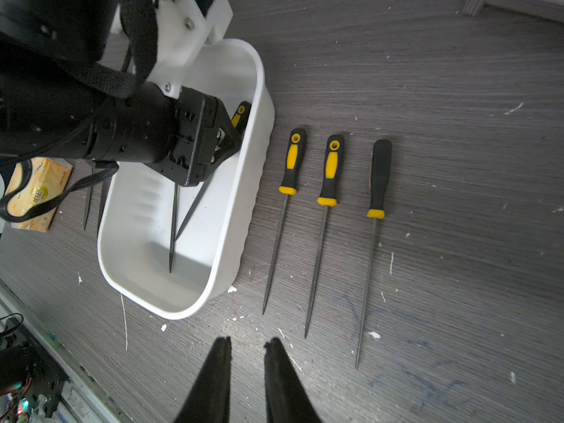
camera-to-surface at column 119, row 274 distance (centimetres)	23.5
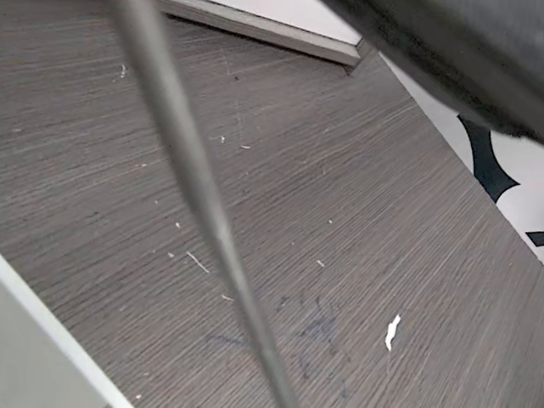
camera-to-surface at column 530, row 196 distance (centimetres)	66.8
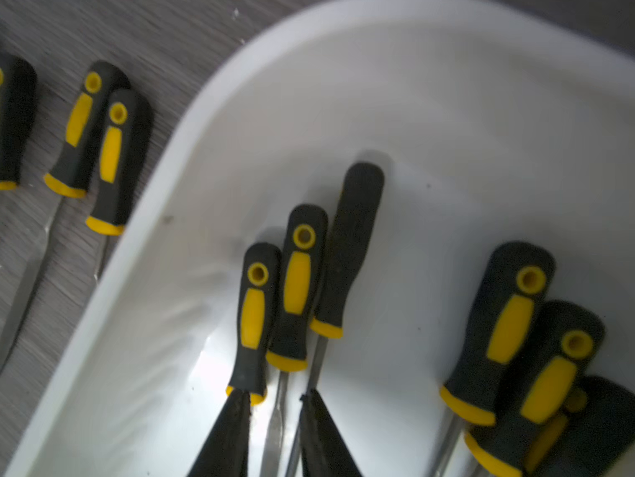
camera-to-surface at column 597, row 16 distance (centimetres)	11.1
